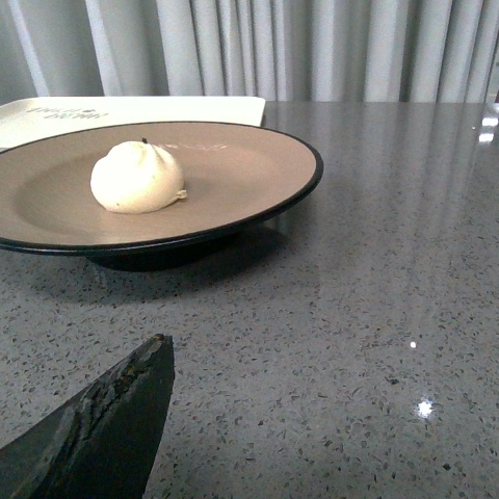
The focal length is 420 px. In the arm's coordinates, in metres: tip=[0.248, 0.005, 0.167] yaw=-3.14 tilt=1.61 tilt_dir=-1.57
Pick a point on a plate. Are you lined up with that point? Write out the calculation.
Plate: pixel (259, 167)
Going straight down, the gripper lands: below the image
Offset right in the image ≈ -0.041 m
Offset up in the image ≈ 0.231 m
Image right, in the arm's axes = (cos(yaw), sin(yaw)) = (cos(-3.14), sin(-3.14)) = (-1.000, -0.002)
Image up, in the arm's axes = (-sin(yaw), cos(yaw)) = (0.002, -1.000)
Move = offset right × image right + offset up × image up = -0.041 × (-1.000, -0.002) + 0.231 × (0.002, -1.000) = (0.041, -0.231) m
Target = tip + move = (0.248, 0.005) + (0.041, -0.231) = (0.289, -0.226) m
Distance to move = √(0.041² + (-0.231)²) = 0.235 m
Lined up (within 0.02 m)? 0.235 ≥ 0.02, so no
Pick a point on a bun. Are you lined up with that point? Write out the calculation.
Bun: pixel (138, 177)
Going straight down, the gripper lands: below the image
Offset right in the image ≈ -0.106 m
Offset up in the image ≈ 0.162 m
Image right, in the arm's axes = (cos(yaw), sin(yaw)) = (cos(-3.14), sin(-3.14)) = (-1.000, -0.002)
Image up, in the arm's axes = (-sin(yaw), cos(yaw)) = (0.002, -1.000)
Move = offset right × image right + offset up × image up = -0.106 × (-1.000, -0.002) + 0.162 × (0.002, -1.000) = (0.106, -0.162) m
Target = tip + move = (0.248, 0.005) + (0.106, -0.162) = (0.354, -0.157) m
Distance to move = √(0.106² + (-0.162)²) = 0.194 m
Lined up (within 0.02 m)? 0.194 ≥ 0.02, so no
